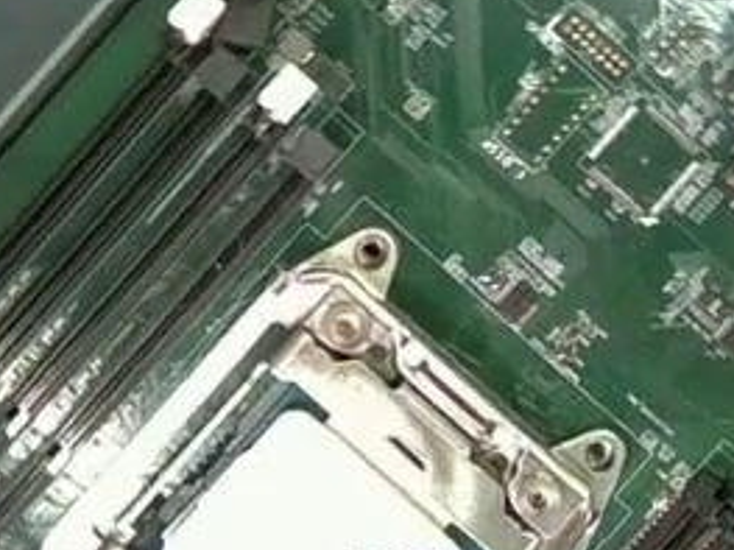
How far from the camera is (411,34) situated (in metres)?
0.198

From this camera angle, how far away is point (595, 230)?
7.92 inches

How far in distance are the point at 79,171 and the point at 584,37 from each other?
95 millimetres

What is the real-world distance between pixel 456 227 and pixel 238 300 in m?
0.042

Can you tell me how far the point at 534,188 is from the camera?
0.200m

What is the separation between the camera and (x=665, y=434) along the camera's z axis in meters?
0.205

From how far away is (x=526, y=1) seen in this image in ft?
0.644

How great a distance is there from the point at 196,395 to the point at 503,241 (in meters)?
0.063

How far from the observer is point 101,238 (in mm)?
200

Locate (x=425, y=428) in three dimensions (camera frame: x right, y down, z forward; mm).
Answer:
(10, 27, 199)

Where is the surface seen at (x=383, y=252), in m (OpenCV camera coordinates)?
(0.003, -0.004, 0.203)

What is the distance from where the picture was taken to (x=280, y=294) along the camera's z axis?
0.661 feet

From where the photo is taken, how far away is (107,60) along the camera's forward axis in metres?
0.199

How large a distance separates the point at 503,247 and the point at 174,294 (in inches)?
2.38

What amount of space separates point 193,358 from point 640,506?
0.086m

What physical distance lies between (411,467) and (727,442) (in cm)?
5.8

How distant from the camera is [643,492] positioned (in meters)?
0.207

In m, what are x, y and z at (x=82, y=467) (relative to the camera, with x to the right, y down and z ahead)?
(-0.052, 0.035, 0.208)
